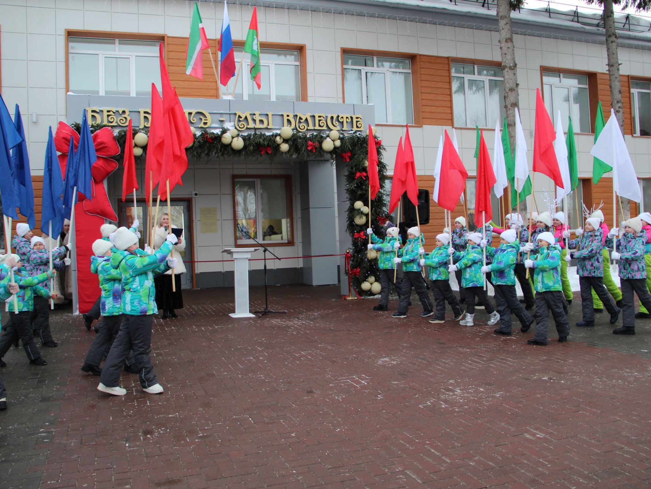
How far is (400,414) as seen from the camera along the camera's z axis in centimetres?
534

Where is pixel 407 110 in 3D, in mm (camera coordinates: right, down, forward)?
(2669, -4388, 18593)

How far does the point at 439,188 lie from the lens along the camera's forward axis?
10718 mm

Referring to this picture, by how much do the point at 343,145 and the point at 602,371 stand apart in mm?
8309

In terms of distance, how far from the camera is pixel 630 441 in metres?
4.58

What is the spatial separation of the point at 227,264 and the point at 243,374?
1020cm

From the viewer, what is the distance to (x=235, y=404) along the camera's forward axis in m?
5.76

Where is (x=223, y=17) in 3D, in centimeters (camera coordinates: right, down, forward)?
(-256, -570, 1427)

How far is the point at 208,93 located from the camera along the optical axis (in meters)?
16.0

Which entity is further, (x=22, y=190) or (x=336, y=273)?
(x=336, y=273)

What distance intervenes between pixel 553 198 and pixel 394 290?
815cm

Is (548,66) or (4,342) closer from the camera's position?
(4,342)

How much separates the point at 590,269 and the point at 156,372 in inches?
277

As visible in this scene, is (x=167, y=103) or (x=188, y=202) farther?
(x=188, y=202)

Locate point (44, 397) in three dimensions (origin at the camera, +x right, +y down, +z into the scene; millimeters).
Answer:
(-3079, 1670, 6231)

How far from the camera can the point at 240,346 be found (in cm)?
849

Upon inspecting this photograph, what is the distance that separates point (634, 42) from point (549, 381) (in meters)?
19.7

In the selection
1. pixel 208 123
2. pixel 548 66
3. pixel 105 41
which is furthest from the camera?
pixel 548 66

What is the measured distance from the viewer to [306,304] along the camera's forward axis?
42.7 ft

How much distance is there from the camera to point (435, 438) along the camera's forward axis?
4.75 m

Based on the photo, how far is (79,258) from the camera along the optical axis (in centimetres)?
1149

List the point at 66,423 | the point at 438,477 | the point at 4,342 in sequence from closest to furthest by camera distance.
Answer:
the point at 438,477, the point at 66,423, the point at 4,342

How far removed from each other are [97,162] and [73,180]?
7.35ft
